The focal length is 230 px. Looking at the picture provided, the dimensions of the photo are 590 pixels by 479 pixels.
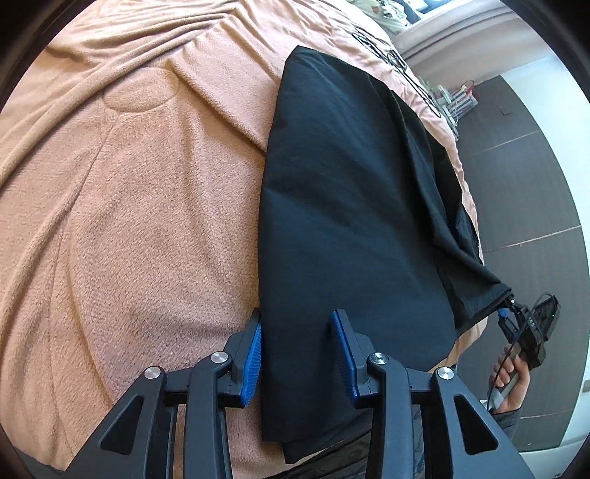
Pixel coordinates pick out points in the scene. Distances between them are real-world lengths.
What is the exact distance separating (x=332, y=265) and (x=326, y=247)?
0.040 feet

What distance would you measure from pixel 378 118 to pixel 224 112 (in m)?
0.141

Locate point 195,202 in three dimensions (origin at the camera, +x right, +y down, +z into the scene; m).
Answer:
(-0.056, -0.028, 0.116)

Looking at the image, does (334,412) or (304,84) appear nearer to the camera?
(334,412)

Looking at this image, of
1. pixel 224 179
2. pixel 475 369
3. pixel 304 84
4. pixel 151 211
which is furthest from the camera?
pixel 475 369

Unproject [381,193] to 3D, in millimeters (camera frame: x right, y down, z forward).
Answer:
(69, -49, 173)

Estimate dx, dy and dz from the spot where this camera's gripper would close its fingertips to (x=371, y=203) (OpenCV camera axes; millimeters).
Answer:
(58, -74, 37)

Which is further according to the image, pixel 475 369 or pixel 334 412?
pixel 475 369

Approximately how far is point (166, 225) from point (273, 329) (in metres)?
0.077

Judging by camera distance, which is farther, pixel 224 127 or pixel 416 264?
pixel 416 264

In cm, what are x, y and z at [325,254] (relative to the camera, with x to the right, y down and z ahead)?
(1.8, 0.0, 13.8)

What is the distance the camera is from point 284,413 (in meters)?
0.104

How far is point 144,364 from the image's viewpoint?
83mm

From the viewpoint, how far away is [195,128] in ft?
0.402

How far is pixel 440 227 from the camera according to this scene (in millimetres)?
199

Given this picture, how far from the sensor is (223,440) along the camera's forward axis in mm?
48

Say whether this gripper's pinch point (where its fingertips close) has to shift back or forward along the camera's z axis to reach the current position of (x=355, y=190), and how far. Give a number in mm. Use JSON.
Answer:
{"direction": "forward", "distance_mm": 29}

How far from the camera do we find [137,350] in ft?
0.271

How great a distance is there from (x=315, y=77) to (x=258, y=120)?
0.070 metres

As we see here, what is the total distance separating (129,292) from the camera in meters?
0.087

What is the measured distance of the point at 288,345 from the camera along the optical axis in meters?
0.112

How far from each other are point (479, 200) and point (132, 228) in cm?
161.5

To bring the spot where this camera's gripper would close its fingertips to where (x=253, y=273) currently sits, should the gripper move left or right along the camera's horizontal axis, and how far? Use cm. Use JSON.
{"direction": "left", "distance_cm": 2.4}

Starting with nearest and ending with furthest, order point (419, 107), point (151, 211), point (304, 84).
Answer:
point (151, 211) → point (304, 84) → point (419, 107)

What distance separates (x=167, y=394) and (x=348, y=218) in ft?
0.474

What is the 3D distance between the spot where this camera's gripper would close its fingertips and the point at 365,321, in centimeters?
5.0

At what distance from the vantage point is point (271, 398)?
104mm
